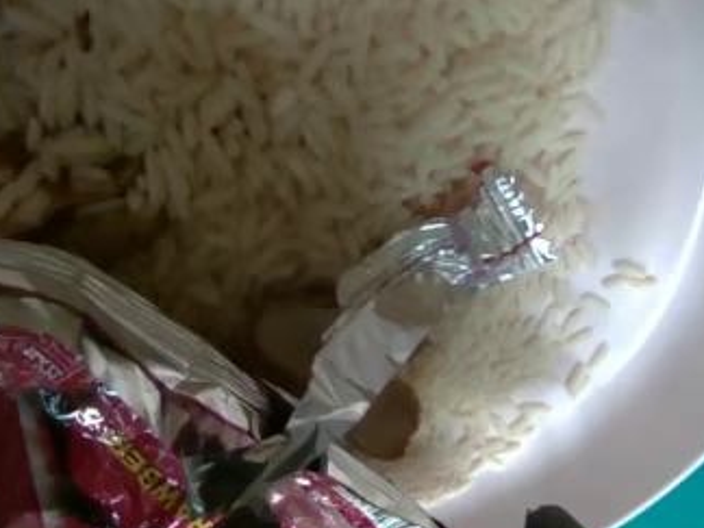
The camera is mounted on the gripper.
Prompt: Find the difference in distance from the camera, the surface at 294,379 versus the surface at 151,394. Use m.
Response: Approx. 0.022 meters

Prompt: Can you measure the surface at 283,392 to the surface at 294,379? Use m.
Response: Approx. 0.006 meters

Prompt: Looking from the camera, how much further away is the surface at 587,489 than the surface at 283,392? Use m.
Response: Approx. 0.027 meters

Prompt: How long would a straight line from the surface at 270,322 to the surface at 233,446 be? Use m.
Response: Approx. 0.020 meters

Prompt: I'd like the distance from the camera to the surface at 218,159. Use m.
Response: Approx. 0.092 meters

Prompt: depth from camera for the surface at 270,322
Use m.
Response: Approx. 0.106 meters

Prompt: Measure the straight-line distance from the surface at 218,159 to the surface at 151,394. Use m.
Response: Approx. 0.030 meters

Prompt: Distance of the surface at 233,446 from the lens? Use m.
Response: Approx. 0.094 meters

